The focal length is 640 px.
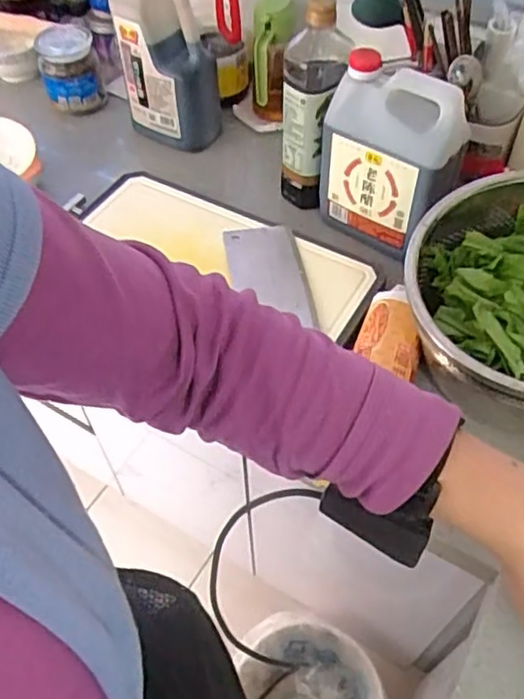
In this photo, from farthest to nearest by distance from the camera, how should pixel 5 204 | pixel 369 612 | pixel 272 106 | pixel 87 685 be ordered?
pixel 369 612 > pixel 272 106 > pixel 87 685 > pixel 5 204

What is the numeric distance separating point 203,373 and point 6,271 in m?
0.113

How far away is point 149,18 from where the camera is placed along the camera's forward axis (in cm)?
86.2

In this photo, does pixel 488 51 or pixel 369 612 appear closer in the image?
pixel 488 51

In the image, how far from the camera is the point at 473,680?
0.544 metres

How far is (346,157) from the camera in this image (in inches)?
31.01

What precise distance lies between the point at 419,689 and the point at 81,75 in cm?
115.8

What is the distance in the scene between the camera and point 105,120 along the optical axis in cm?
105.8

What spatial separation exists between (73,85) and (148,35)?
7.44 inches

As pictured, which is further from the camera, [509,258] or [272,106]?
[272,106]

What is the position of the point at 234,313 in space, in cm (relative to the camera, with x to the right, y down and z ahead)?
(-1.4, -1.9, 34.2)

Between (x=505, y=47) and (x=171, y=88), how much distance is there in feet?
1.460

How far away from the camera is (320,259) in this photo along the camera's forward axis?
0.841 metres

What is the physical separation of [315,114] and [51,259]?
1.968 ft

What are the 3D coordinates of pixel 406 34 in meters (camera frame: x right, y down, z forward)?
(0.186, -0.404, 0.815)

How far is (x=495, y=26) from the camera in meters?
0.787

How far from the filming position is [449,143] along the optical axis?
0.699 m

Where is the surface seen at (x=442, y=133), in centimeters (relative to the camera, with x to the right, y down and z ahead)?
(20.1, -24.0, 70.4)

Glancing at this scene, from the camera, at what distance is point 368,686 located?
3.295 ft

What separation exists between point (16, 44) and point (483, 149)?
77.7cm

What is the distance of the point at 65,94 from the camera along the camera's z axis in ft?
3.315

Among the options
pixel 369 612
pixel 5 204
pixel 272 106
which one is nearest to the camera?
pixel 5 204

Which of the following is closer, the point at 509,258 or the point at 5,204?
the point at 5,204
